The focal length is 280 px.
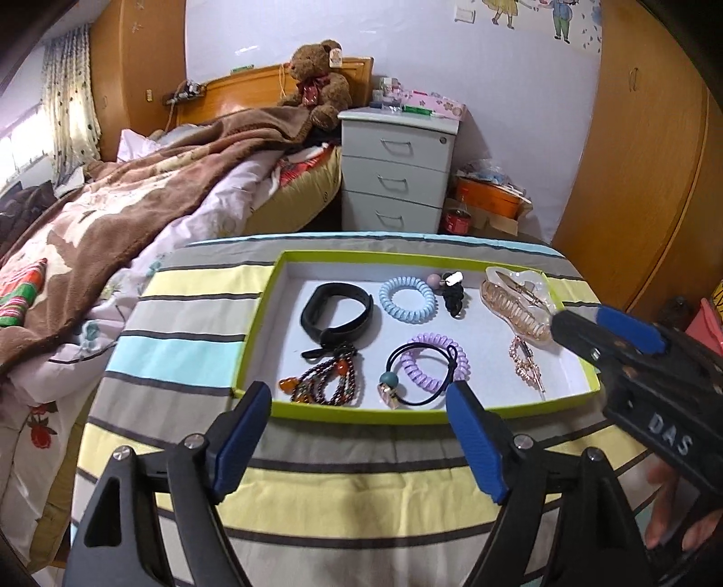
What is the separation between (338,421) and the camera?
168 millimetres

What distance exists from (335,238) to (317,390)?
0.656 ft

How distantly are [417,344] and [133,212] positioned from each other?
77.1 centimetres

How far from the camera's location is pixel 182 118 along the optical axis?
1329 mm

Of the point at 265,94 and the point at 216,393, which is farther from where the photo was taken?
the point at 265,94

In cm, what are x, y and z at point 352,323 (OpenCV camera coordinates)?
(-0.4, 1.0, 21.4)

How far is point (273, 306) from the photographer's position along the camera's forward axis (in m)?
0.23

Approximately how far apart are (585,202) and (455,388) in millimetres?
1255

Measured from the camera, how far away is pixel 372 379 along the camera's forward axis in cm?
19.9

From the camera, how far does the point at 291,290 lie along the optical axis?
260mm

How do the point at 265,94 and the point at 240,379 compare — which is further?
the point at 265,94

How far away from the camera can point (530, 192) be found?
1.09 m

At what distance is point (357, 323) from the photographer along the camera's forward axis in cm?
21.4

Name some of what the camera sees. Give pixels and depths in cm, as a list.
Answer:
- thin black elastic [454, 363]: 19.0 cm
- tray [406, 415]: 15.5 cm
- striped cloth [190, 316]: 23.7 cm

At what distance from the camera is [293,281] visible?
10.56 inches

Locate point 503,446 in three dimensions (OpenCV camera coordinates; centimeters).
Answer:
(4.5, 4.2, 7.0)

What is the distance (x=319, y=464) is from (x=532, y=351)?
0.20 meters

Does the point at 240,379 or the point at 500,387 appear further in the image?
the point at 500,387
